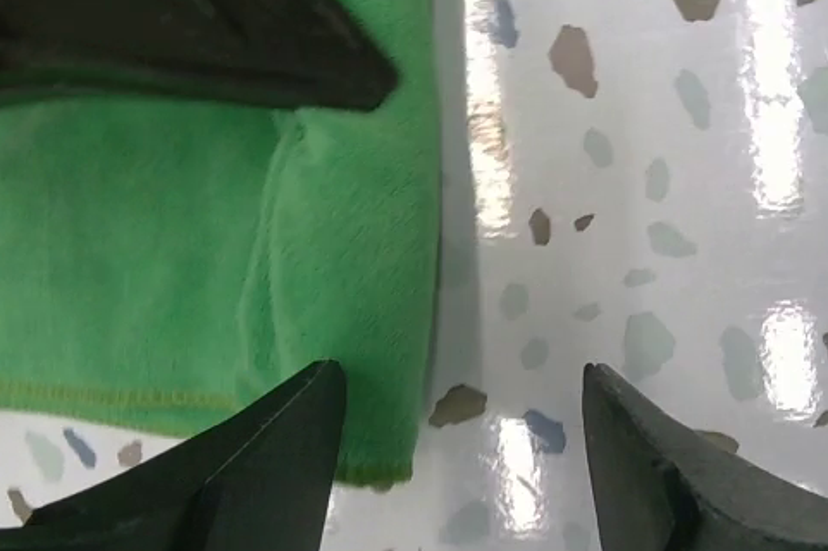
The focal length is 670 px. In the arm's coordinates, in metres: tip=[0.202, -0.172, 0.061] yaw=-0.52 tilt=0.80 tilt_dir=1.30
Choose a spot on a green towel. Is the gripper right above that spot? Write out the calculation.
Green towel: pixel (148, 259)
Going straight down, the gripper lands at: (509, 337)
Gap right in the picture ≈ -0.115 m
Gap up in the picture ≈ 0.020 m
Picture right, in the arm's axes = (cos(yaw), sin(yaw)) = (cos(-0.52), sin(-0.52)) = (0.868, -0.497)
Picture up, in the arm's axes = (-sin(yaw), cos(yaw)) = (0.497, 0.868)
Move = gap right × picture right + gap up × picture up = -0.115 × (0.868, -0.497) + 0.020 × (0.497, 0.868) = (-0.090, 0.075) m
Goal = tip + move = (0.202, -0.172) + (-0.090, 0.075) = (0.112, -0.097) m
Distance to move = √((-0.090)² + 0.075²) = 0.117 m
Lined up (within 0.02 m)? 0.117 ≥ 0.02, so no
